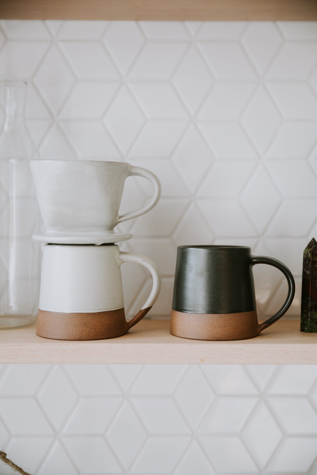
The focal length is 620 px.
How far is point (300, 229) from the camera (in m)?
0.761
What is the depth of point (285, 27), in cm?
75.4
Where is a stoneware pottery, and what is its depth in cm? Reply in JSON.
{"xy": [85, 199], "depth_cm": 61.3}
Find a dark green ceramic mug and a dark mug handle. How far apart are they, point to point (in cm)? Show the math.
Dark green ceramic mug: pixel (220, 293), depth ~ 61.5 cm
Dark mug handle: pixel (290, 283), depth ~ 64.5 cm
Gap in the image plane ~ 7.6 cm
Depth gap = 64.5 - 61.5 = 3.0 cm
Total distance = sqrt(gap in the image plane**2 + depth gap**2) = sqrt(7.6**2 + 3.0**2) = 8.2 cm
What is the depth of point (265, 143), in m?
0.758
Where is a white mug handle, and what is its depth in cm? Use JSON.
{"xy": [155, 278], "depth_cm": 64.3}
